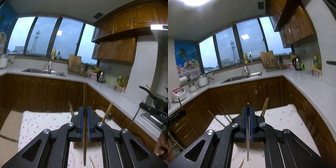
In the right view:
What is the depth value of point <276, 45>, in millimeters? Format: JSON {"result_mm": 1545}
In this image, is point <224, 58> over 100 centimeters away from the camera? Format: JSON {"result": true}
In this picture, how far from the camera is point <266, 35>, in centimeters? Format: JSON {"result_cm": 151.5}
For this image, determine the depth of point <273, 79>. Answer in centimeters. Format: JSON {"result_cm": 112.8}
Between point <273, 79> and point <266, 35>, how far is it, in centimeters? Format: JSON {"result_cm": 109.3}
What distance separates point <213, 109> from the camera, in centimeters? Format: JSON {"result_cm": 140.1}
